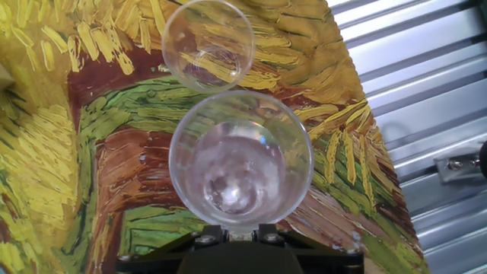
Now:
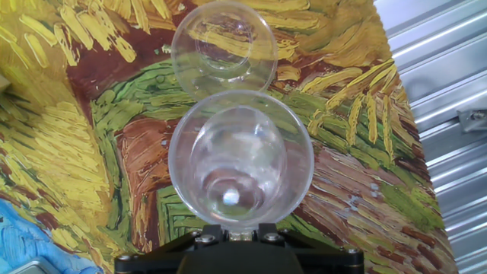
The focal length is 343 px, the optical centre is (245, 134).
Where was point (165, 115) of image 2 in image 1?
[149, 126]
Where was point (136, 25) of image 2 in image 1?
[139, 45]
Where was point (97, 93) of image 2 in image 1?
[90, 99]
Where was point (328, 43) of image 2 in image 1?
[306, 79]
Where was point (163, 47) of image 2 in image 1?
[160, 66]
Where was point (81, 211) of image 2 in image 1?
[39, 226]
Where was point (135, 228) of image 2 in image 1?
[91, 256]
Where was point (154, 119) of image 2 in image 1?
[138, 130]
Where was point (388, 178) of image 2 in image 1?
[370, 227]
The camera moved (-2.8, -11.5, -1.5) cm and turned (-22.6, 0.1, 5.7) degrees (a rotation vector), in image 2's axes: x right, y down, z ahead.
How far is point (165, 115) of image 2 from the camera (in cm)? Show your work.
Same point in image 1: (149, 126)
Lens distortion: small
Without the rotation = (149, 126) rotated by (22.6, -0.1, -5.7) degrees = (132, -7)
Parallax in y = -7 - 115 = -122 px
Pixels from centre = -7 - 134 = -141 px
Depth = (focal length * move down - pixels from centre * move ahead) / parallax = (343 * (-11.5) - (-141) * (-1.5)) / (-122) = (-3944.5 - 211.5) / (-122) = -4156 / (-122) = 34.1 cm
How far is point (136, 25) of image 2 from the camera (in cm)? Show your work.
Same point in image 1: (139, 45)
Lens distortion: small
Without the rotation = (139, 45) rotated by (22.6, -0.1, -5.7) degrees = (99, -111)
Parallax in y = -111 - 25 = -136 px
Pixels from centre = -111 - 134 = -245 px
Depth = (focal length * move down - pixels from centre * move ahead) / parallax = (343 * (-11.5) - (-245) * (-1.5)) / (-136) = (-3944.5 - 367.5) / (-136) = -4312 / (-136) = 31.7 cm
